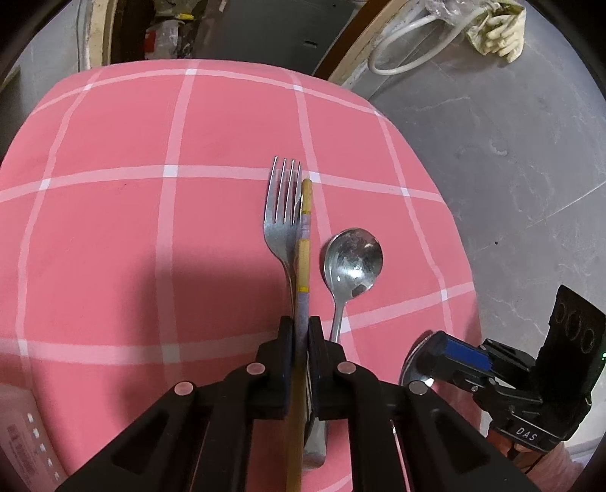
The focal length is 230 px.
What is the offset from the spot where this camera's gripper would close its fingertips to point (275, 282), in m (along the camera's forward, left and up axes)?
(0.001, 0.013, 0.024)

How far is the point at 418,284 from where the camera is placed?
170 millimetres

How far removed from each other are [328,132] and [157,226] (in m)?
0.158

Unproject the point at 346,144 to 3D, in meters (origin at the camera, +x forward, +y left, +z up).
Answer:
(0.188, -0.043, 0.108)

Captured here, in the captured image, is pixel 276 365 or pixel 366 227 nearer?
pixel 276 365

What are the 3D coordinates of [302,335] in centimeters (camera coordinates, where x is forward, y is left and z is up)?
(11.0, -0.2, -3.5)

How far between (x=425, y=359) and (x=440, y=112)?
0.646 m

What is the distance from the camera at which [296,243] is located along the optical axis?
0.138 meters

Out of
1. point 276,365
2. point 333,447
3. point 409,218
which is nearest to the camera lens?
point 276,365

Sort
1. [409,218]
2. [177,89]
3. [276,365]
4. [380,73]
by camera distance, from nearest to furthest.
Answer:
[276,365] → [177,89] → [409,218] → [380,73]

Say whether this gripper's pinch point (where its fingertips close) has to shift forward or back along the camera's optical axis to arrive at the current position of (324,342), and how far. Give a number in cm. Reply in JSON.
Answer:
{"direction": "back", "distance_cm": 3.3}

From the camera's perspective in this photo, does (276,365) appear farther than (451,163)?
No

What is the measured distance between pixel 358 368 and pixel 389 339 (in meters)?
0.079

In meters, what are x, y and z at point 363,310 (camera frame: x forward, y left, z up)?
(0.149, -0.042, -0.031)

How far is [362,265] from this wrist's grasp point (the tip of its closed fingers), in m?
0.055

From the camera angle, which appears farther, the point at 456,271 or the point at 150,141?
the point at 456,271

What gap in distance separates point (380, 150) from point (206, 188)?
0.571 feet

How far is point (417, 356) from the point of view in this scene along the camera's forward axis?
0.461 feet

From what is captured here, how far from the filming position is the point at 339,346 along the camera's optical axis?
0.096 metres

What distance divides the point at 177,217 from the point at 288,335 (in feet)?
0.290

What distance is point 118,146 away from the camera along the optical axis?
0.346 ft

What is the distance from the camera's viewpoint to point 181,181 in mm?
123

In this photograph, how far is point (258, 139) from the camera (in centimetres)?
15.1

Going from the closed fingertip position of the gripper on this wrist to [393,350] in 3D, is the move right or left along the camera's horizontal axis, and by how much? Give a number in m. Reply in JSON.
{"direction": "right", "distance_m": 0.065}

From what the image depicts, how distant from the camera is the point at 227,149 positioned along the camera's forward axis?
140mm

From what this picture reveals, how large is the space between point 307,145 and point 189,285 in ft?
0.447

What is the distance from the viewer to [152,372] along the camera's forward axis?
8.9 cm
